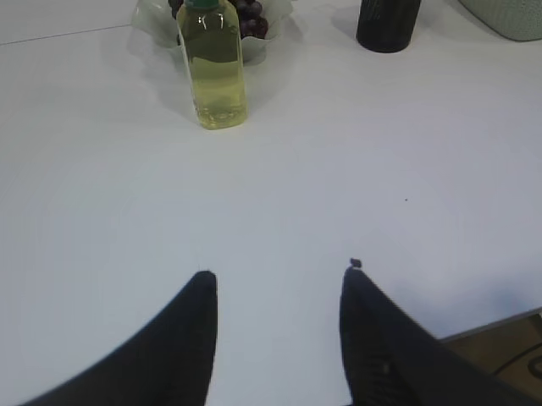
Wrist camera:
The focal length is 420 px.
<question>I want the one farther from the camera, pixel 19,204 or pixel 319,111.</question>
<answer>pixel 319,111</answer>
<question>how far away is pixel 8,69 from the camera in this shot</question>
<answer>58.7 cm</answer>
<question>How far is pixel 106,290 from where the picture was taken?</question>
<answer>37.7 cm</answer>
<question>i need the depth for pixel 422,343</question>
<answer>8.0 cm</answer>
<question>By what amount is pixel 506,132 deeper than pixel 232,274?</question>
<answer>11.3 cm</answer>
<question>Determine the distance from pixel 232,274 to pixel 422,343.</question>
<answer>31.5 cm</answer>
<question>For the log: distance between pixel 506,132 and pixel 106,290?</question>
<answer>47.1 cm</answer>
